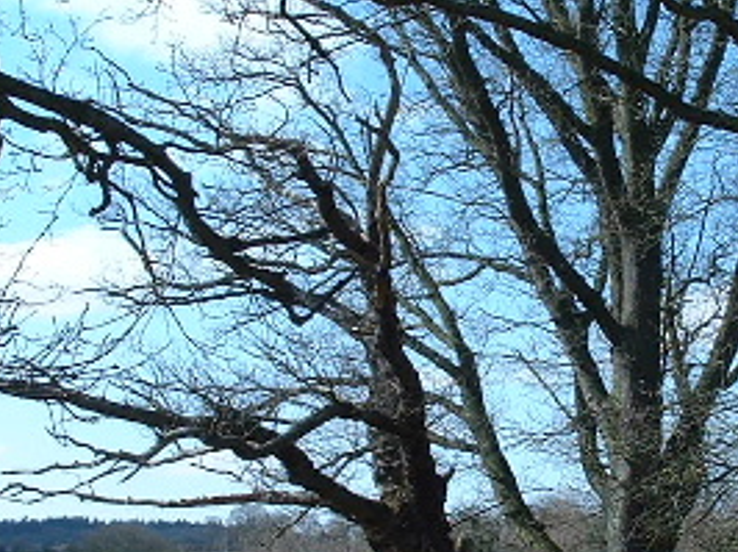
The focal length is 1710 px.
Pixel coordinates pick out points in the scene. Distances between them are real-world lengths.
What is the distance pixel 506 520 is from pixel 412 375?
3.67m

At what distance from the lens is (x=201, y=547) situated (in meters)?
76.6

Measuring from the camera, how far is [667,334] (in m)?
21.4

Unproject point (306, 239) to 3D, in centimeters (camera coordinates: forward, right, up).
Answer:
(723, -26, 15)

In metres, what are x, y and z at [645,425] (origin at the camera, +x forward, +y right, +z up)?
(19.74, 3.21, -1.75)

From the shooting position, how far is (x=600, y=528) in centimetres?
2173

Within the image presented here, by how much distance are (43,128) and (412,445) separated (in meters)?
14.1

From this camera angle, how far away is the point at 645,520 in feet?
60.2

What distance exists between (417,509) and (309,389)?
2.49m

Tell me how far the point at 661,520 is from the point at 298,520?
4810 mm

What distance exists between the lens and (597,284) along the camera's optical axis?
73.7 feet

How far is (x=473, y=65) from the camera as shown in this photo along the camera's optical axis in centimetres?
2122

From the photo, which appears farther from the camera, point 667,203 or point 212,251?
point 667,203

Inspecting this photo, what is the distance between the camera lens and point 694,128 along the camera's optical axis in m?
21.7

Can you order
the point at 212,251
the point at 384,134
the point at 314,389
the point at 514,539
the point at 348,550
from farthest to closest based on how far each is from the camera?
1. the point at 348,550
2. the point at 514,539
3. the point at 314,389
4. the point at 384,134
5. the point at 212,251

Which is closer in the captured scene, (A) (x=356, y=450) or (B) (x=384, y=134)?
(B) (x=384, y=134)

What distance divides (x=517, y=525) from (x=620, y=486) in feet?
9.40

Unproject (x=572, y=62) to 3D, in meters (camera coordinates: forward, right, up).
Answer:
(20.80, 2.48, 2.61)

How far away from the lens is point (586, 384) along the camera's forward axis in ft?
71.5

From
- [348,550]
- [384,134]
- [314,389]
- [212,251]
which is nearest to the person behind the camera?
[212,251]

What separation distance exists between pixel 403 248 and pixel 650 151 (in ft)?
11.2

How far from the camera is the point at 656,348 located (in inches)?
844

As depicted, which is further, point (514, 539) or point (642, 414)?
point (514, 539)
